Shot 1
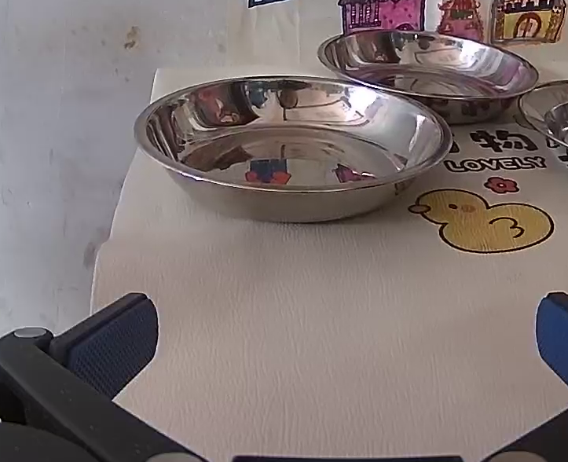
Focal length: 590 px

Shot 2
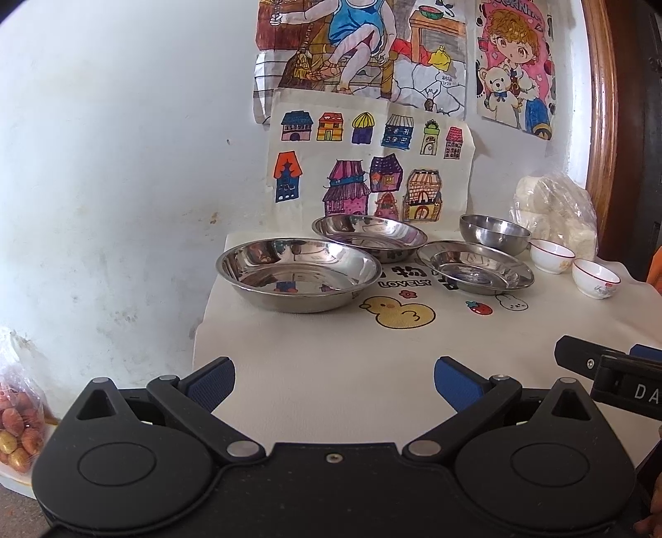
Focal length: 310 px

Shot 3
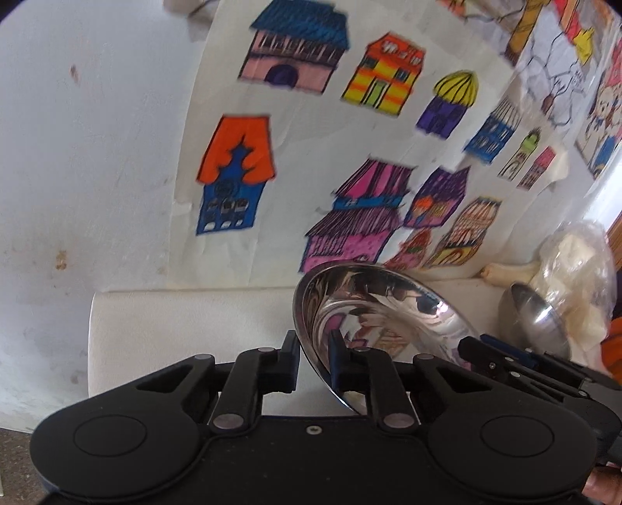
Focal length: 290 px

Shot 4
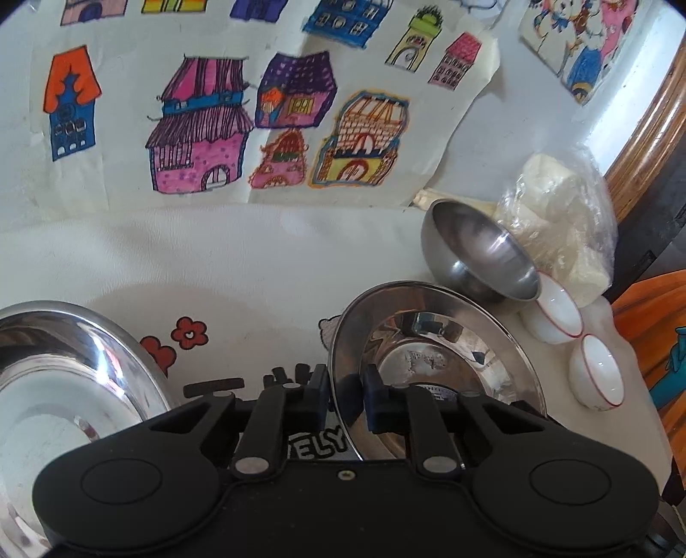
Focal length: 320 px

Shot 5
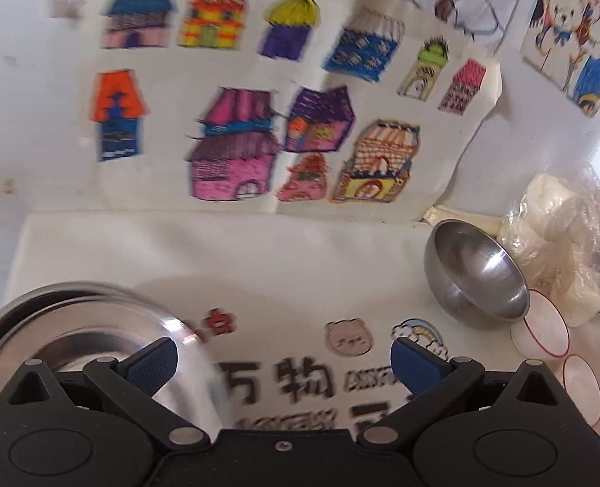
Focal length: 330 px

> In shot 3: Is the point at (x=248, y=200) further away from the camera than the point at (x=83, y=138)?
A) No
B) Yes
B)
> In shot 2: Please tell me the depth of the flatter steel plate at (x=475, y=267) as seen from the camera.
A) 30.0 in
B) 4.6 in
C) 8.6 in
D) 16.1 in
D)
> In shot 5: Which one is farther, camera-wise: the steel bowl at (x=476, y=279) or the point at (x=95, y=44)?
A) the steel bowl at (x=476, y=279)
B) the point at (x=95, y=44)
A)
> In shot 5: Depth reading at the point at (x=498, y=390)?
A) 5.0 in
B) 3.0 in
B)
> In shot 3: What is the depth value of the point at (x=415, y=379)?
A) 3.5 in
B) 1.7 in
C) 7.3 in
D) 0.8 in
A)
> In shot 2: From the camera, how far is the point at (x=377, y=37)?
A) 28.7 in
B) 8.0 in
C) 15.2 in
C)
